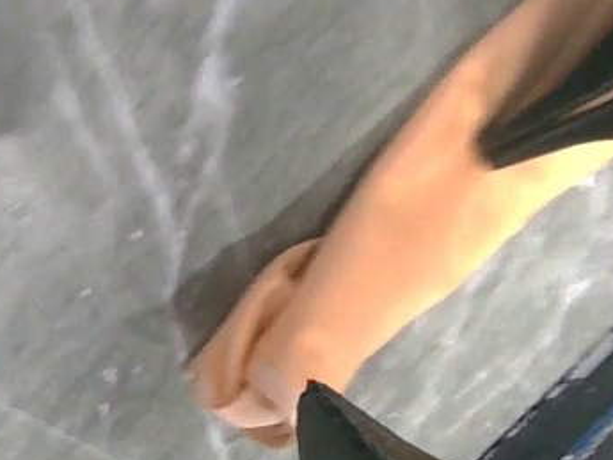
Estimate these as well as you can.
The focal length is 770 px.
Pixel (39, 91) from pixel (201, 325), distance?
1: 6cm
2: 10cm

2

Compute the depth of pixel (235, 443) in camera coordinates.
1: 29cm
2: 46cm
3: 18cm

1

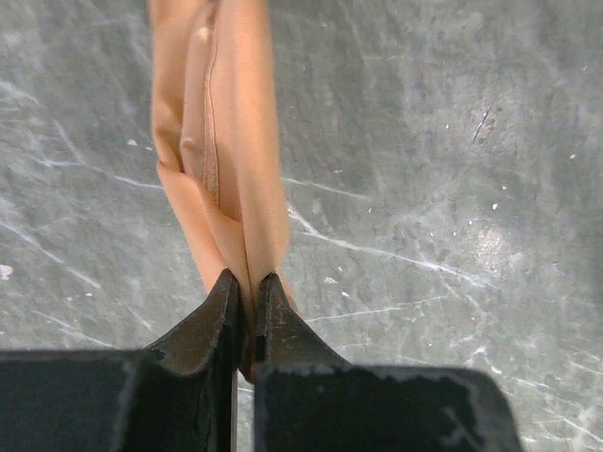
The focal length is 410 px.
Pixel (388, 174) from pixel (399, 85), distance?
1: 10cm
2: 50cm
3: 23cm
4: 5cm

4

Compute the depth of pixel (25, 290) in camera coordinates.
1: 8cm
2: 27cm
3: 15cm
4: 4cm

2

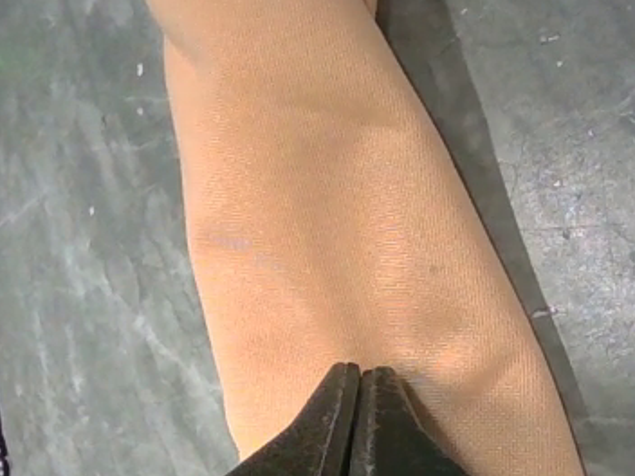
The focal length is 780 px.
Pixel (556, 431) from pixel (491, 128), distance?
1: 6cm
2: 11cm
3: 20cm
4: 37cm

1

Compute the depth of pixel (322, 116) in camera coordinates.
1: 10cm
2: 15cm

2

